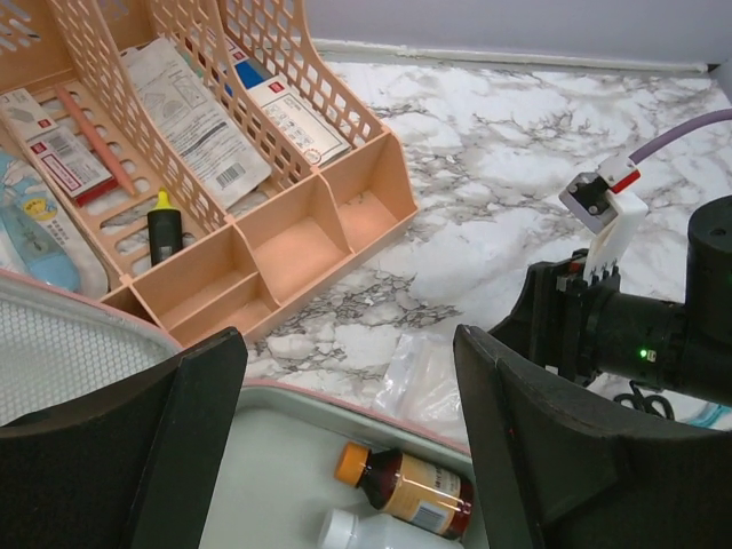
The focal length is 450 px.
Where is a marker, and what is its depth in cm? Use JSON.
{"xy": [161, 229], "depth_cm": 37.8}
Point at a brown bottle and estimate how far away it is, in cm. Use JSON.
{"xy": [408, 490], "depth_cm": 31.4}
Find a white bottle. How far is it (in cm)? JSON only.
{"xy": [344, 532], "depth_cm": 30.0}
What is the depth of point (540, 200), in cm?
51.7
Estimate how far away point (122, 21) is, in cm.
42.1
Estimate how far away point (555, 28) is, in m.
0.604
